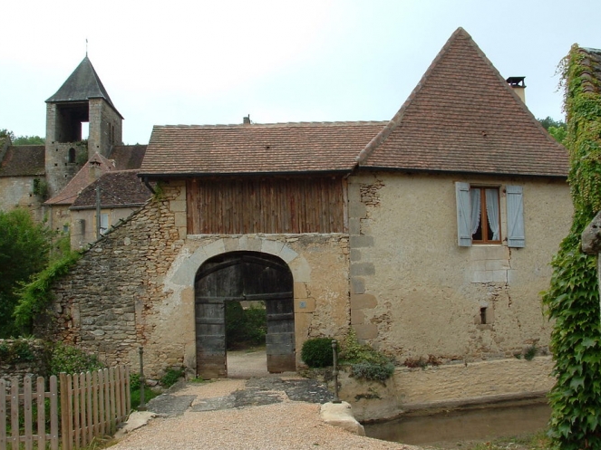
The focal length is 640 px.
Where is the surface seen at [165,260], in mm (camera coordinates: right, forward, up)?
(-2805, 13142, -734)

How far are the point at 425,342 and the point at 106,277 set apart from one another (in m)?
6.85

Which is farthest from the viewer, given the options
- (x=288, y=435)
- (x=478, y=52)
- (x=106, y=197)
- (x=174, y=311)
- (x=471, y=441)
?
(x=106, y=197)

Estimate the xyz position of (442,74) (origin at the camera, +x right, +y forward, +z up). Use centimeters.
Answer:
(339, 1527, 359)

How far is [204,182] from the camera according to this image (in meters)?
13.4

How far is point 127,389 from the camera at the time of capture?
9.55 m

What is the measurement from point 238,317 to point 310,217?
42.3 ft

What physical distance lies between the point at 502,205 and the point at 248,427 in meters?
8.31

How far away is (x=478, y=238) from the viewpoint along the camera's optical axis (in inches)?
556

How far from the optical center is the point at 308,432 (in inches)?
319

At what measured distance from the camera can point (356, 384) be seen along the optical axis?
12414 mm

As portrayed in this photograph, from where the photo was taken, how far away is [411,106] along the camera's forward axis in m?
14.7

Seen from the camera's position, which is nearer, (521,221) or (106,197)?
(521,221)

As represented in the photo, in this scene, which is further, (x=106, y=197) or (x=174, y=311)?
(x=106, y=197)

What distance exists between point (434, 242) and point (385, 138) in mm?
2505

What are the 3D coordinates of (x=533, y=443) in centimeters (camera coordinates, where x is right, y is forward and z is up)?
(328, 897, -308)

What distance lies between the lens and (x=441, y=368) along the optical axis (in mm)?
13446

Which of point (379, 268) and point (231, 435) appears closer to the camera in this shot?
point (231, 435)

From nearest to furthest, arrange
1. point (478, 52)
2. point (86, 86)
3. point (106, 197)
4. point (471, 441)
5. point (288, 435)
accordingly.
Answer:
point (288, 435)
point (471, 441)
point (478, 52)
point (106, 197)
point (86, 86)

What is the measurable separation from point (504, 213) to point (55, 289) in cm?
984

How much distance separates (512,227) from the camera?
14.1 m

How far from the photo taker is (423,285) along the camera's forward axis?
13567mm

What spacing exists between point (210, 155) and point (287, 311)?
3.76 meters
